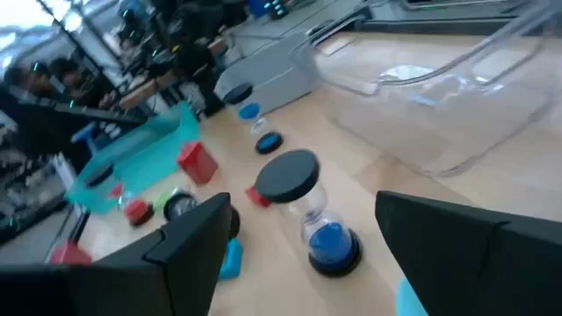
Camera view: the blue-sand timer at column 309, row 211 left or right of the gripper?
right
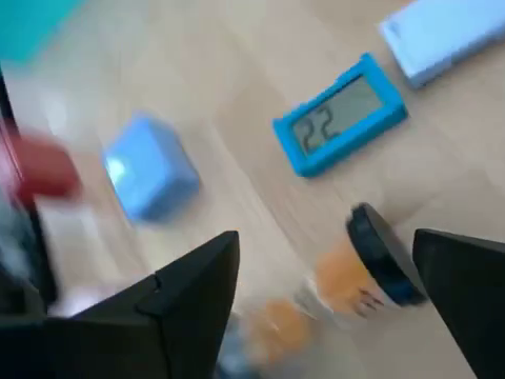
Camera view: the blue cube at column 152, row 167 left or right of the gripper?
left
